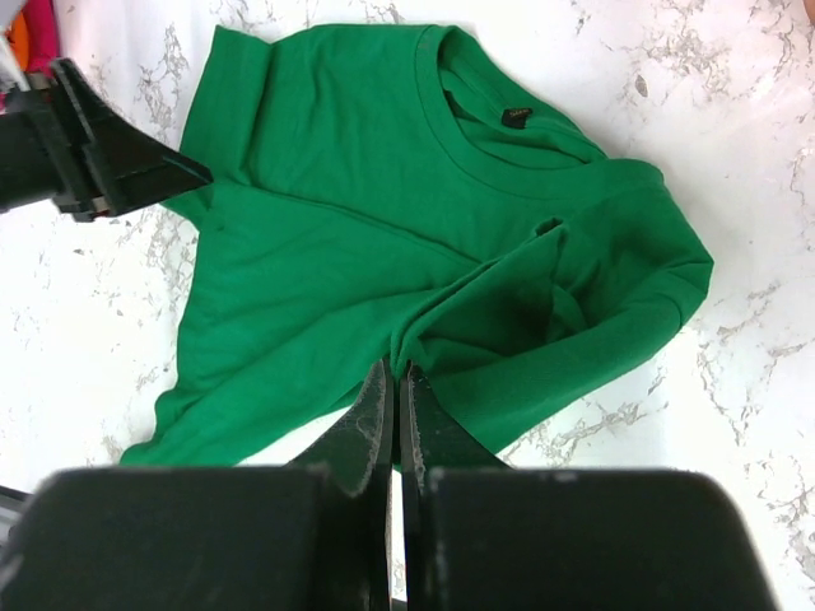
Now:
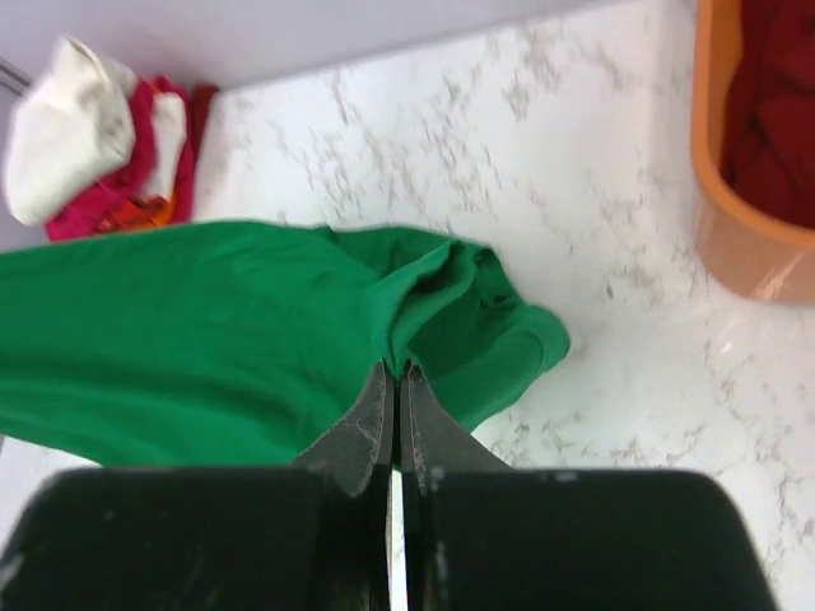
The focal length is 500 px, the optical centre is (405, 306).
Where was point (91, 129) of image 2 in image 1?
out of view
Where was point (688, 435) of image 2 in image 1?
[754, 299]
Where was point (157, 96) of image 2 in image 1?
out of view
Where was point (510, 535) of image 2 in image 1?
on the gripper
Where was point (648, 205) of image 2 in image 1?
out of view
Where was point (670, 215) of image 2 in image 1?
out of view
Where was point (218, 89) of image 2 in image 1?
out of view
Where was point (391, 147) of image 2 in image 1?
out of view
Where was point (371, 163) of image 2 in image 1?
out of view
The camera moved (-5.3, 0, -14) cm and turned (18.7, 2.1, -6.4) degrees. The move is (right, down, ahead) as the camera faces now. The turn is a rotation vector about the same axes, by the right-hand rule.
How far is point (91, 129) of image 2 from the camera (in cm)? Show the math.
Match in image 1: out of view, so can't triangulate
Estimated depth ≈ 56.5 cm
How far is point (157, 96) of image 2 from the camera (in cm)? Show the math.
Match in image 1: out of view, so can't triangulate
Estimated depth ≈ 67.7 cm
